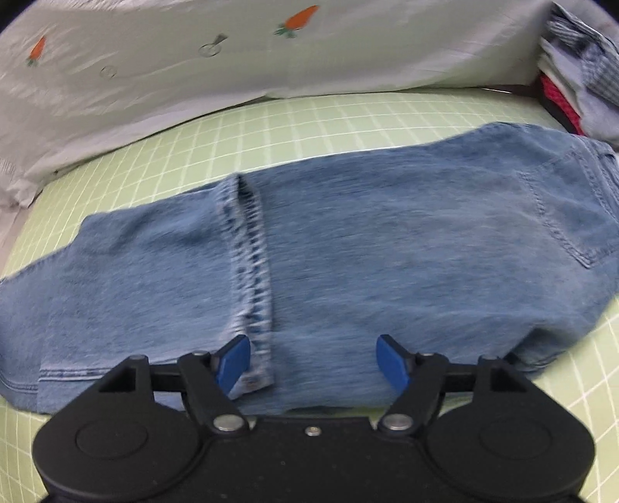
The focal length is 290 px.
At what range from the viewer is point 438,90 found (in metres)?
0.422

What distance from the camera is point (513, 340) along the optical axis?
0.137 m

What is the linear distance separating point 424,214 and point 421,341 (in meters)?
0.116

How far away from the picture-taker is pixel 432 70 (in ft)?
1.233

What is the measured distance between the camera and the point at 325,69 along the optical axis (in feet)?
1.235

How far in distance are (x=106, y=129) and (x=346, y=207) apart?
0.492 metres

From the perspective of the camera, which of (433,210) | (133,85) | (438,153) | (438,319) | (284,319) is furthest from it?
(133,85)

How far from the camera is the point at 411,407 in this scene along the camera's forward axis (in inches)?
2.46

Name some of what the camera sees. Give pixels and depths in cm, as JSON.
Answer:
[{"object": "green grid mat", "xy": [293, 124], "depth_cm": 36.6}]

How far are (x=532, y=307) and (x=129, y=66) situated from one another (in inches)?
22.84

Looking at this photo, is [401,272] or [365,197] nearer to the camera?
[401,272]

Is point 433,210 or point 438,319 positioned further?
point 433,210

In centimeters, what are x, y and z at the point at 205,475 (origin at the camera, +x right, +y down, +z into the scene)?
(-2.0, 3.7, 4.0)

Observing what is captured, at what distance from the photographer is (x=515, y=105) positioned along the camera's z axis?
1.324ft

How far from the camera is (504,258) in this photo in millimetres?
186

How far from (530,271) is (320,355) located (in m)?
0.170

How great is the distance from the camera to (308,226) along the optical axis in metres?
0.239

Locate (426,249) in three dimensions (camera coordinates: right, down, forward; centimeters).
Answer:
(8.2, -1.8, 20.6)
